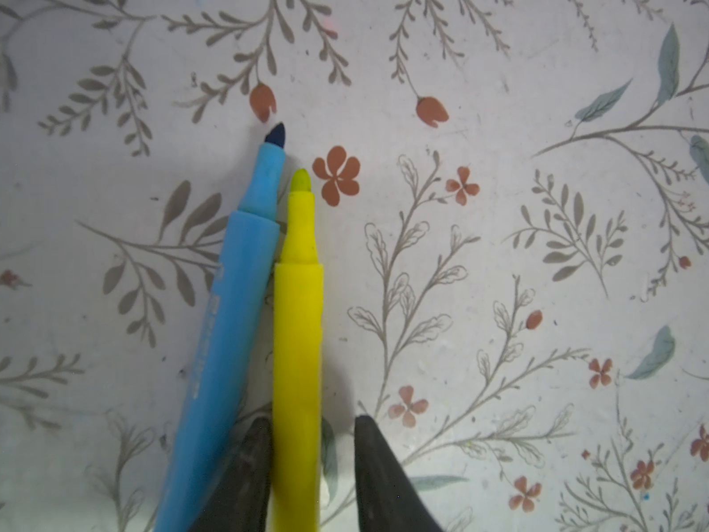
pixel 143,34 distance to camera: 79 millimetres
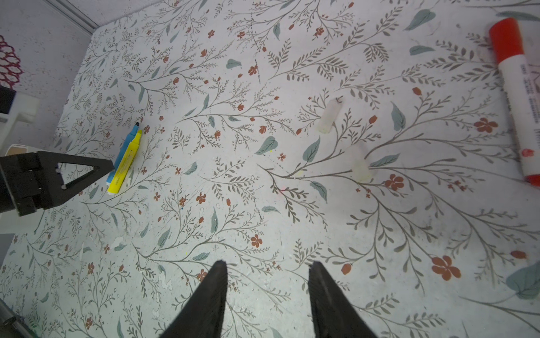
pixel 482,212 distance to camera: 161 millimetres
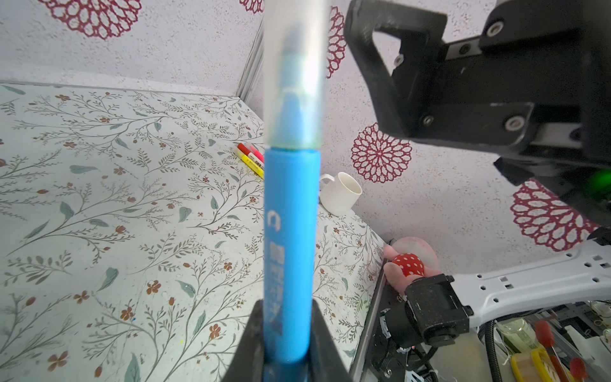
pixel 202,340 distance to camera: 268 millimetres
